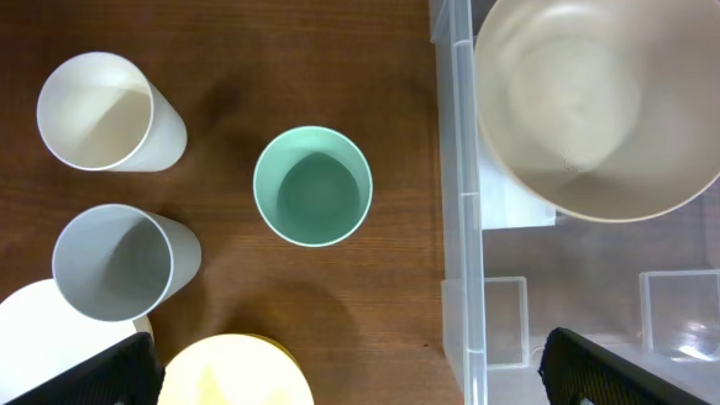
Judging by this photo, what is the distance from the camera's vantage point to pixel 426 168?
346 mm

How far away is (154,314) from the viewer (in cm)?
33.3

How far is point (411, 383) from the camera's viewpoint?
1.095 feet

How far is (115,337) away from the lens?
1.072ft

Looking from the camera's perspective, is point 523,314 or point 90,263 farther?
point 523,314

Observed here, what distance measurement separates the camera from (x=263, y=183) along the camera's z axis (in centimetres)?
27.2

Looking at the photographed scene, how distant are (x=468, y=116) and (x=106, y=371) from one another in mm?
193

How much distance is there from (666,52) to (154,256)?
45.2cm

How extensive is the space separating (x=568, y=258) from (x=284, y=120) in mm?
271

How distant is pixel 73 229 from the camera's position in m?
0.26

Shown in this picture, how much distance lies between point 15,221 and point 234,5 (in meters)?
0.26

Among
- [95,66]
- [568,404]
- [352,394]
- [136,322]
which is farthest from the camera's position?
[352,394]

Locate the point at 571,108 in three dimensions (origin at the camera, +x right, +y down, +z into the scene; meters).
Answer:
(0.182, -0.081, 0.347)

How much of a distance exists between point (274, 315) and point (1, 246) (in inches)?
9.43

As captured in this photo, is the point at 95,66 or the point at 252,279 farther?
the point at 252,279

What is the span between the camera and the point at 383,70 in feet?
1.15

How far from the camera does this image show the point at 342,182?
1.095ft

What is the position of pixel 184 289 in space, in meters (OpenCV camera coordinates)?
(-0.148, 0.073, 0.334)

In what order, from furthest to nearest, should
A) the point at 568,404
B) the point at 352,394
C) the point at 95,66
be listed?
the point at 352,394 → the point at 95,66 → the point at 568,404

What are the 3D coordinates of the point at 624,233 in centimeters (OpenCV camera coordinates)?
(22.8, 2.7, 34.5)

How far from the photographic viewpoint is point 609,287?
13.45 inches

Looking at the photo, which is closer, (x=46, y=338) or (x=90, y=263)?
(x=90, y=263)

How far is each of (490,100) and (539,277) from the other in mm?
154
